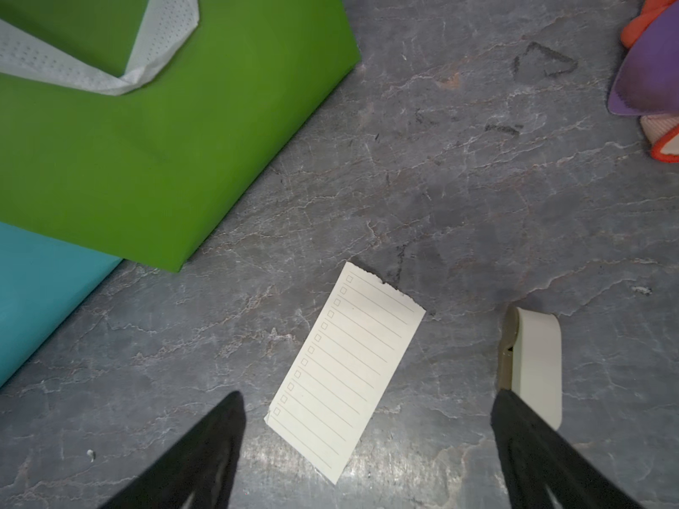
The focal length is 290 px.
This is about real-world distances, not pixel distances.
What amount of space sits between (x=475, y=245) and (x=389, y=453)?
0.15m

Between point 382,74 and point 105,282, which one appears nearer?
point 382,74

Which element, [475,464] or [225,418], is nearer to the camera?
[225,418]

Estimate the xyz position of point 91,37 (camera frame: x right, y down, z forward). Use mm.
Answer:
(-110, -90, 137)

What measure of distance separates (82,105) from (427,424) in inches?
10.46

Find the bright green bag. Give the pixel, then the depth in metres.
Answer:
[134,154], 0.181 metres

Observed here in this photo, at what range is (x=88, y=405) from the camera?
27.7cm

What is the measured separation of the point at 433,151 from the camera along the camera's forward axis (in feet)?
0.76

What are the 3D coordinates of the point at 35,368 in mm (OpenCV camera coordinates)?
(-281, 99, 299)

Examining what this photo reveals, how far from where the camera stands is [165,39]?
0.510 feet

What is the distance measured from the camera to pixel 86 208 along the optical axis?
183 mm

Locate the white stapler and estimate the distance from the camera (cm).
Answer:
(536, 361), 15.8 cm

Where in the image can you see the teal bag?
(12, 286)

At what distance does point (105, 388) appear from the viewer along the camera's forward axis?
0.904ft

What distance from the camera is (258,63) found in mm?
194

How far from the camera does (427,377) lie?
205mm

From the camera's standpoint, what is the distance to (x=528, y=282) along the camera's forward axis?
19.6cm

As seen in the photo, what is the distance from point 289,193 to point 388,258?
105 mm

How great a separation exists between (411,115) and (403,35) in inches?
3.08

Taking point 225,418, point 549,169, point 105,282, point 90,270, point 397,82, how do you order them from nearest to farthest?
point 225,418 < point 549,169 < point 397,82 < point 90,270 < point 105,282
